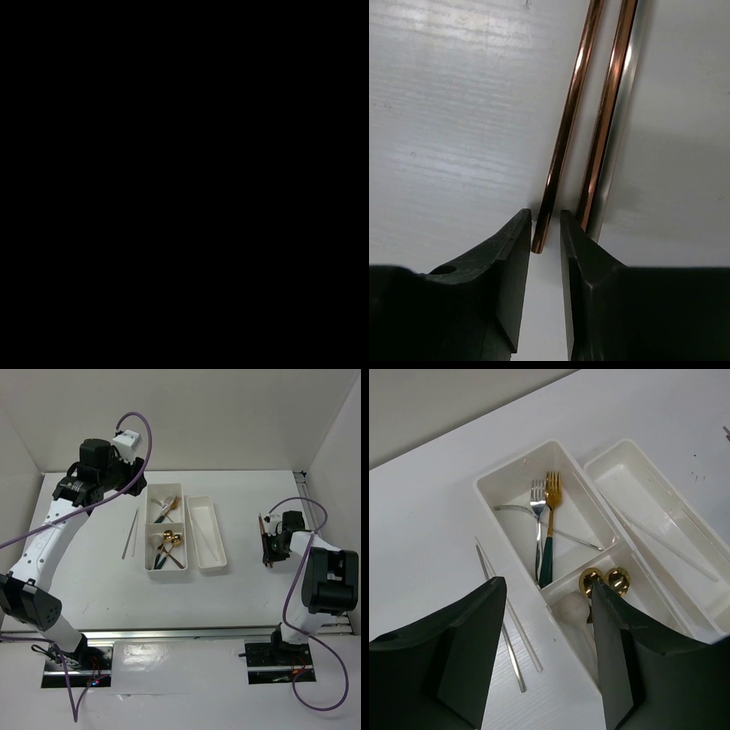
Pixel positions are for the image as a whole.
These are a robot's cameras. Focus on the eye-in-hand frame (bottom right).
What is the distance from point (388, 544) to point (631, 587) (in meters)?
0.391

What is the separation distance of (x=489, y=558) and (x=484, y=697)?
1.209 feet

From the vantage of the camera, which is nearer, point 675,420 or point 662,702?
point 662,702

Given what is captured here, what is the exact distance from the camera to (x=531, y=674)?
43.1cm

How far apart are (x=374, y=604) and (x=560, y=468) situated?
354 mm

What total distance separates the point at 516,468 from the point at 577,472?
3.53 inches

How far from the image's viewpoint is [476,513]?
1.607 feet

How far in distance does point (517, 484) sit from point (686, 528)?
0.909ft

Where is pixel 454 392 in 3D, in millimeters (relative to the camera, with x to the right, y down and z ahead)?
(-146, -241, 456)

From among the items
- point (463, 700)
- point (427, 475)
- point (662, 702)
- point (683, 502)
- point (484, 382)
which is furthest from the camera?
point (427, 475)

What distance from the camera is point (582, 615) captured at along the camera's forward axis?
0.425 meters

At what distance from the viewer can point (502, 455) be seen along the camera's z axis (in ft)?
1.686

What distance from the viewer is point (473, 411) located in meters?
0.514

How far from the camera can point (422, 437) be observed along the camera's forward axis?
1.673ft

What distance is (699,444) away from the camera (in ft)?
1.714

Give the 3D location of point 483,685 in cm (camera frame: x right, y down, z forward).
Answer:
(-2.5, 5.1, 11.0)

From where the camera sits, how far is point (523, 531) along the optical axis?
0.478 meters

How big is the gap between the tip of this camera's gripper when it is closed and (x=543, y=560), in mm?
307

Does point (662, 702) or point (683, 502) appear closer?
point (662, 702)

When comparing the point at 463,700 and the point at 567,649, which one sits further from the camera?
the point at 567,649

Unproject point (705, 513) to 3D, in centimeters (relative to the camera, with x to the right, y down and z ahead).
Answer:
(26.4, -6.2, 49.2)

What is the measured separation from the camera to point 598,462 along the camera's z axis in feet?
1.511

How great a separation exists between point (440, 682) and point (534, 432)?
1.679ft

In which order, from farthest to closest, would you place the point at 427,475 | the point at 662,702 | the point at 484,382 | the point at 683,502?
the point at 427,475 > the point at 484,382 > the point at 683,502 > the point at 662,702

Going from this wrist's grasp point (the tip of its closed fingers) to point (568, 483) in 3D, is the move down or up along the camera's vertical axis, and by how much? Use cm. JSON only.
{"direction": "up", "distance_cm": 12.2}

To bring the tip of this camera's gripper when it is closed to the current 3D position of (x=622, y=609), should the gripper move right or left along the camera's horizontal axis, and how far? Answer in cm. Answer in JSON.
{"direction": "right", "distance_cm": 2.6}

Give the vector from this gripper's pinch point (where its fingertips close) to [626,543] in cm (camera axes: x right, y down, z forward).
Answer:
(10.4, -2.6, 24.0)
